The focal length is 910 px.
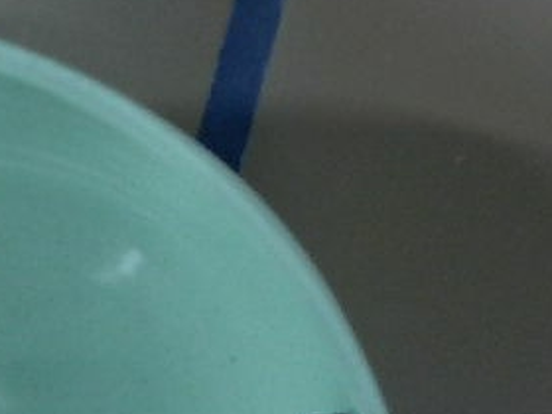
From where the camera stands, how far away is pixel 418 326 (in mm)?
181

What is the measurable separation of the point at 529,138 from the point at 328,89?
0.129 ft

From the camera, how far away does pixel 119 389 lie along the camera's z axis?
17.8cm

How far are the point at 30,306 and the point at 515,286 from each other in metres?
0.093

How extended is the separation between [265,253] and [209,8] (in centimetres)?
4.8

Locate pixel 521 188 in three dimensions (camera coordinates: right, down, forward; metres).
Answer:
(0.047, -0.004, 0.174)

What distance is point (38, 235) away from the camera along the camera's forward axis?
0.568 feet

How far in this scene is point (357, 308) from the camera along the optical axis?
0.181 m

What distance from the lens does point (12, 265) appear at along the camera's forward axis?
175 mm

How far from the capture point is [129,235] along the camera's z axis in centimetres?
17.2

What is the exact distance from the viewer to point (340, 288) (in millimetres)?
181

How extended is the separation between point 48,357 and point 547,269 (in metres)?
0.097

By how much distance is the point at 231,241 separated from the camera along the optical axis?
170 millimetres

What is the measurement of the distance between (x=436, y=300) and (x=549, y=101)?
44mm

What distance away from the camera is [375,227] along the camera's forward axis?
7.02 inches

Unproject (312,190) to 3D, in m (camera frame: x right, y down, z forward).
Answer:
(0.007, -0.003, 0.178)

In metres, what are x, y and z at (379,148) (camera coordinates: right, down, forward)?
(0.020, -0.011, 0.175)

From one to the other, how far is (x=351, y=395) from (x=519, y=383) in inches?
1.52
